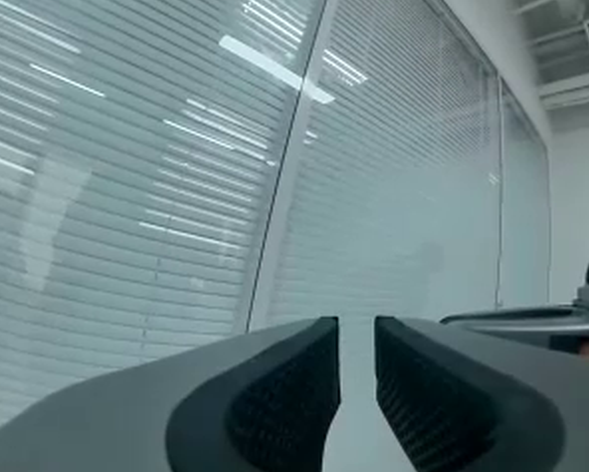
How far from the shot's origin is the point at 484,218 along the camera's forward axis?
1035 mm

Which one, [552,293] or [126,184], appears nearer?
[126,184]

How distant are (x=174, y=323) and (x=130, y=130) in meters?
0.311

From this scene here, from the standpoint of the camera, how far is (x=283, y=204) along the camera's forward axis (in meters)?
0.545

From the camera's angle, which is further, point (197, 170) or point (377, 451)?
point (377, 451)

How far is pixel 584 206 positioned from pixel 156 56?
2.565 m

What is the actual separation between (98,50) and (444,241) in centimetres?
98.2

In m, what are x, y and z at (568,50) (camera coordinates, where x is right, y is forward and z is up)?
(2.208, 1.513, 1.430)

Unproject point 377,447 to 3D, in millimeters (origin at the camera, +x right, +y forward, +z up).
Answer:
(202, 754, -590)

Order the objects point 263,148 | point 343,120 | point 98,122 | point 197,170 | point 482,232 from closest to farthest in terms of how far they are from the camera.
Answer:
point 98,122, point 197,170, point 263,148, point 343,120, point 482,232

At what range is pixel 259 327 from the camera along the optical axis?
52.9cm

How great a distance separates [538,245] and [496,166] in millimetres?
787

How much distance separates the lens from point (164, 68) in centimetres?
44.5

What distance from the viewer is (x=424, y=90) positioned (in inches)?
32.61

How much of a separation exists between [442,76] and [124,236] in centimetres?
107.2

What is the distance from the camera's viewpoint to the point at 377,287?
725mm

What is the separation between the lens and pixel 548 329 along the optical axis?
124mm

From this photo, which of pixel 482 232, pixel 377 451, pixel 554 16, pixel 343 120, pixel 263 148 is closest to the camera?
pixel 263 148

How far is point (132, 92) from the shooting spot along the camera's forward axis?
0.424 m

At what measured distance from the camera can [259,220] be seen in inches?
22.23

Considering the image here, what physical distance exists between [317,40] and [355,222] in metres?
0.421

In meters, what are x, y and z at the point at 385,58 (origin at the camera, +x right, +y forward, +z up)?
(0.249, 0.727, 0.501)

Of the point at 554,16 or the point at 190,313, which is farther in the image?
the point at 554,16
